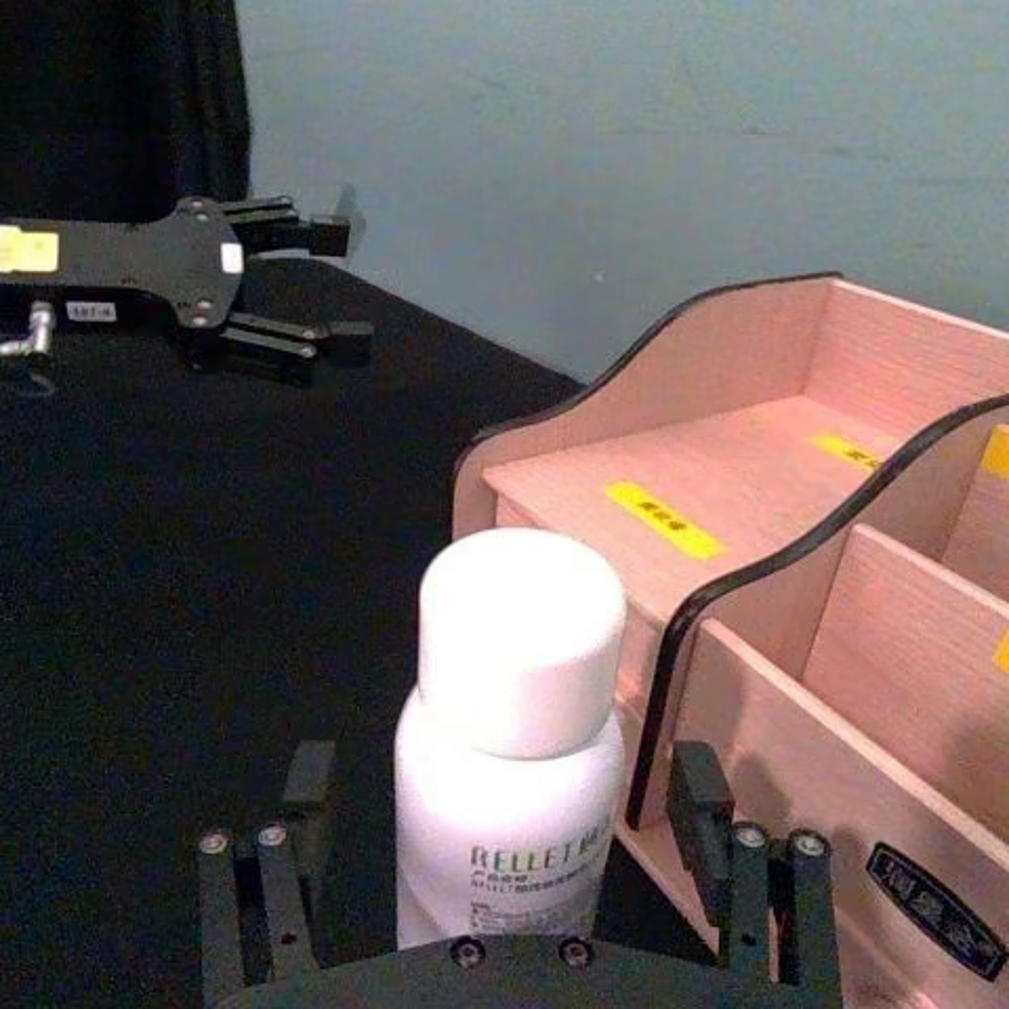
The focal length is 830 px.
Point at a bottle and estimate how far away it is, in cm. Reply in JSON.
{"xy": [509, 755], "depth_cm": 13.9}
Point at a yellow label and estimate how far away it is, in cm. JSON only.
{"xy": [661, 516], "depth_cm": 28.1}
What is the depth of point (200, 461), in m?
0.479
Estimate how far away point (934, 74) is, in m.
0.363
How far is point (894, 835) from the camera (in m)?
0.180
